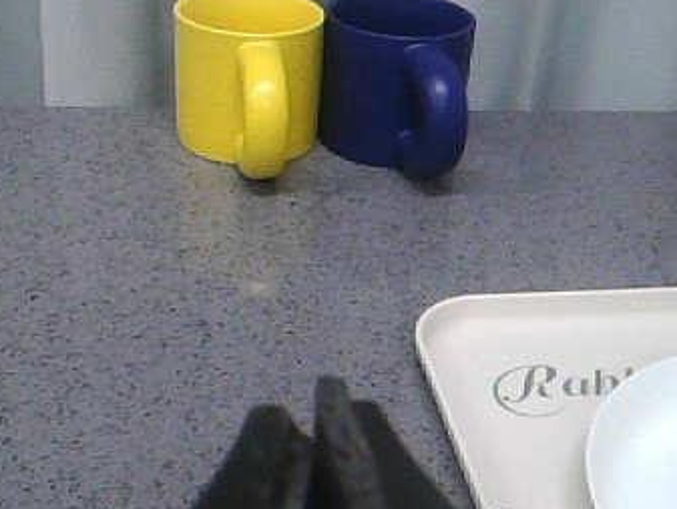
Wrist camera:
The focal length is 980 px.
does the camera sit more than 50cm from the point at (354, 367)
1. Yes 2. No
2
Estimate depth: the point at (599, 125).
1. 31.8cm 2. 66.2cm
2
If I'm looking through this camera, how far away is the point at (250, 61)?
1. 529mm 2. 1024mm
1
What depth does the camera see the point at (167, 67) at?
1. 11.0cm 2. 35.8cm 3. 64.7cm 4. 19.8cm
3
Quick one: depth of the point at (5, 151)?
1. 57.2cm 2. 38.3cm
1
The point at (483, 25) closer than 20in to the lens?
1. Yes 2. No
2
